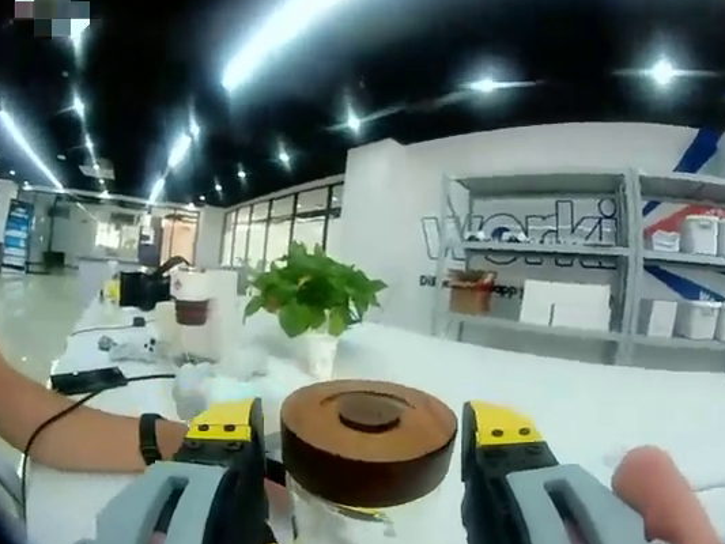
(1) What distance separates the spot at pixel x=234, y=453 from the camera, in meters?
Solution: about 0.063 m
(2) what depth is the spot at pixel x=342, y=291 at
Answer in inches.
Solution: about 26.9 in
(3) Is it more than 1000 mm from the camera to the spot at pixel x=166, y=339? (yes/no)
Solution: no
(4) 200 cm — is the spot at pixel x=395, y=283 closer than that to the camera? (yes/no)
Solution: no
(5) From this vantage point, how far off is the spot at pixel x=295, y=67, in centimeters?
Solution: about 217.6 cm
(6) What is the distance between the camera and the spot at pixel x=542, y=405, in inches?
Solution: about 17.9 in
